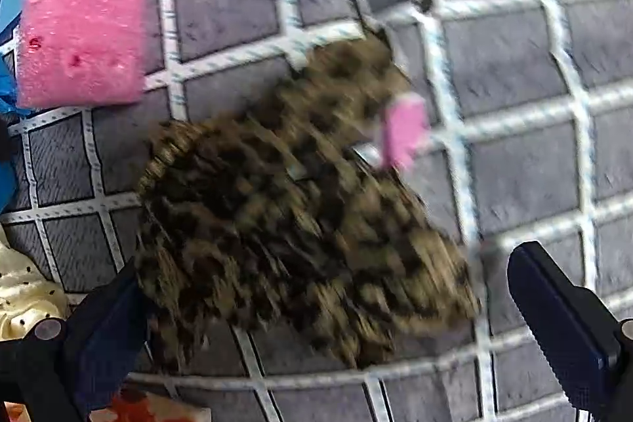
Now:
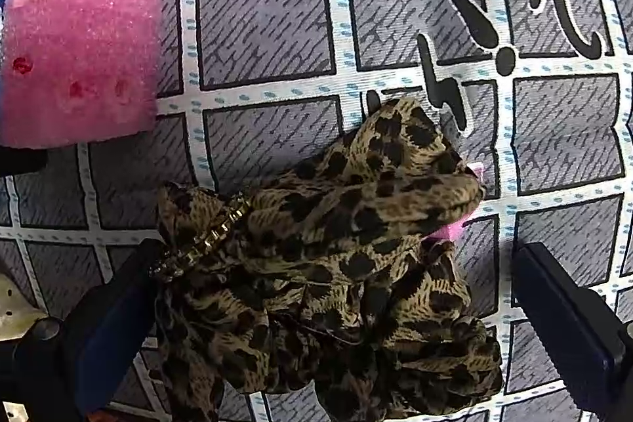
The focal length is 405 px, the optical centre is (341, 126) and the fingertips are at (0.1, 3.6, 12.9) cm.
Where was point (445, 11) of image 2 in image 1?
out of view
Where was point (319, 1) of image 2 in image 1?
out of view
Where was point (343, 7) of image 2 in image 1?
out of view
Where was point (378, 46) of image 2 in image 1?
[317, 8]
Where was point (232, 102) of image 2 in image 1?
[204, 70]
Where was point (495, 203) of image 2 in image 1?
[443, 135]
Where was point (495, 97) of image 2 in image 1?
[423, 35]
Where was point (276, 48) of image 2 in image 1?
[235, 22]
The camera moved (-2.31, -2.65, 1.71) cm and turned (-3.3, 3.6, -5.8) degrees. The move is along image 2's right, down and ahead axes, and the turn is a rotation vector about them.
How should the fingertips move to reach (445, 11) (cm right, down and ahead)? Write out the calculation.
In image 1: out of view, so can't triangulate
Depth ≈ 11.4 cm
Right of the camera ≈ 3.1 cm
Down from the camera ≈ -3.4 cm
Offset = (right, down, depth) - fingertips = (3.1, -3.4, 11.4) - (0.1, 3.6, 12.9) = (3.0, -7.0, -1.5) cm
Between the fingers? no
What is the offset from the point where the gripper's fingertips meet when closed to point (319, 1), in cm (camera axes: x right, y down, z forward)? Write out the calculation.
In image 1: out of view, so can't triangulate
Depth ≈ 11.6 cm
Right of the camera = (x - centre x) × depth / focal length = (319 - 341) × 11.6 / 405 = -0.6 cm
Down from the camera = (y - centre y) × depth / focal length = (1 - 126) × 11.6 / 405 = -3.6 cm
Offset = (right, down, depth) - fingertips = (-0.6, -3.6, 11.6) - (0.1, 3.6, 12.9) = (-0.7, -7.2, -1.3) cm
Between the fingers? no
